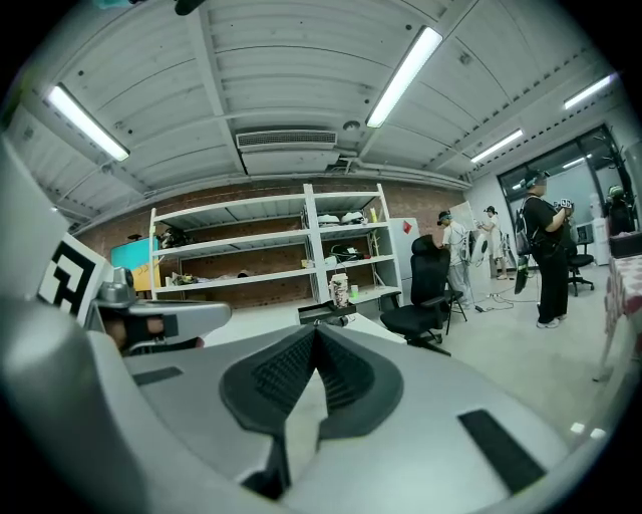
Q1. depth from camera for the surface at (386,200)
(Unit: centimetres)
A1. 263.4cm

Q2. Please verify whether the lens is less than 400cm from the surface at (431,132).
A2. yes

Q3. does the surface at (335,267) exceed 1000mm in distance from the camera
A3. yes

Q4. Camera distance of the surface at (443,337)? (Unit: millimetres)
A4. 1254mm

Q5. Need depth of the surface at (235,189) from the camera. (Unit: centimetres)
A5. 211.0cm

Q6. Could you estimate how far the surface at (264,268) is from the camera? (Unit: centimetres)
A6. 205.9cm

